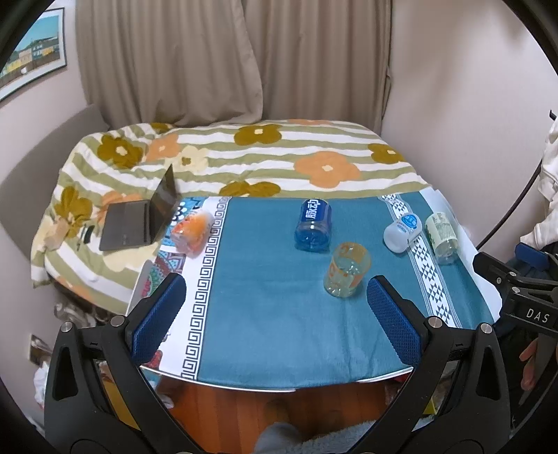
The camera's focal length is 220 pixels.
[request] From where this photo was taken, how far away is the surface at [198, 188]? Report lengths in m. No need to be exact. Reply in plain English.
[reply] In camera coordinates, the surface at [198, 188] has a depth of 0.85 m.
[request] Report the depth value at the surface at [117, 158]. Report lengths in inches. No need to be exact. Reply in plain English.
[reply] From the lens, the surface at [117, 158] is about 35 in away.
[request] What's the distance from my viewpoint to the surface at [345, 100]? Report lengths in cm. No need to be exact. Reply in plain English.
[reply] The surface at [345, 100] is at a depth of 133 cm.
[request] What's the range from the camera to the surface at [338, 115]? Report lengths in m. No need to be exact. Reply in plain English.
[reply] In camera coordinates, the surface at [338, 115] has a depth of 1.41 m.
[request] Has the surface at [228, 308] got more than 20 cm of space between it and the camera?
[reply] yes
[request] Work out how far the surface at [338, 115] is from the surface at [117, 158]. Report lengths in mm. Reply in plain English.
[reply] The 3D distance between the surface at [338, 115] and the surface at [117, 158] comes to 1462 mm.
